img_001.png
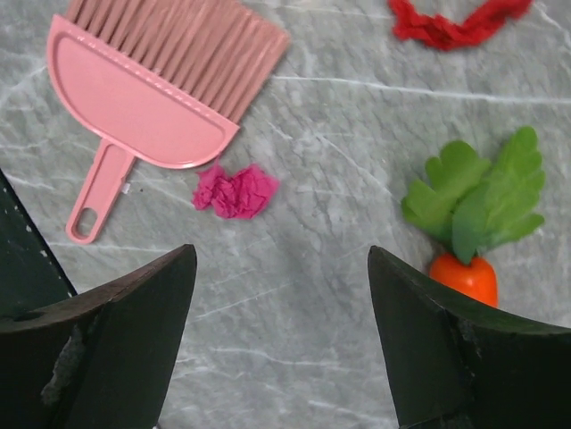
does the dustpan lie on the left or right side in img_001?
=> left
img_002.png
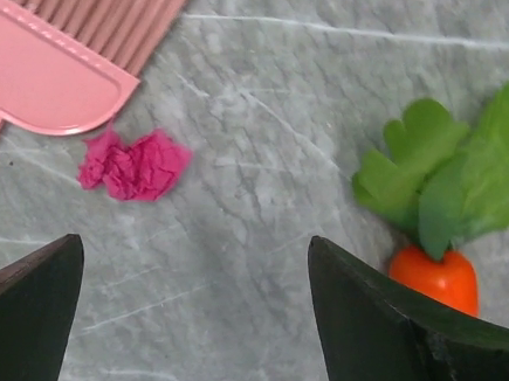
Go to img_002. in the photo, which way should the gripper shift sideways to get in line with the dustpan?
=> left
